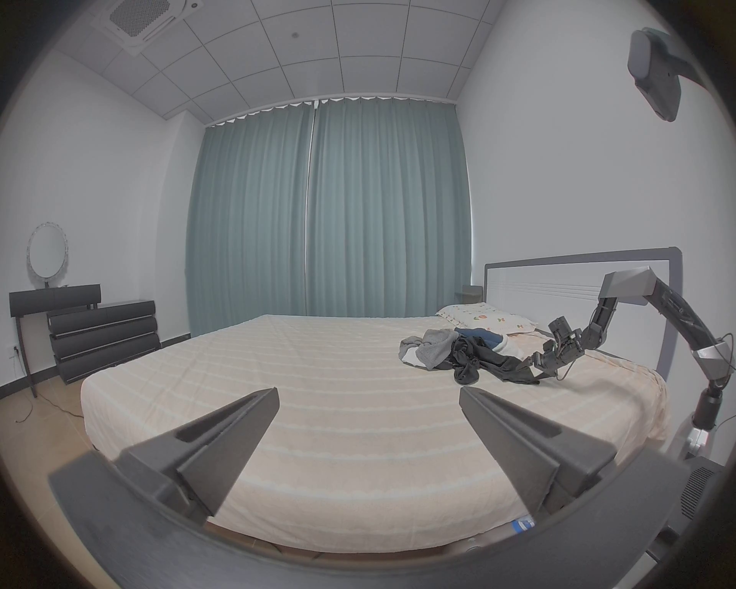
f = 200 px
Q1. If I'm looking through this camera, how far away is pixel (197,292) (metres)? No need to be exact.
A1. Depth: 2.0 m.

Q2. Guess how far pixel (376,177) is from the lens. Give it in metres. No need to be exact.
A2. Roughly 1.9 m.

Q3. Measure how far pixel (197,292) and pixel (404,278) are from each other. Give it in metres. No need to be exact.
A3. The distance is about 2.5 m.

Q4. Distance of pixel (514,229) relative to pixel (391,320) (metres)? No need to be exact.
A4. Roughly 1.2 m.

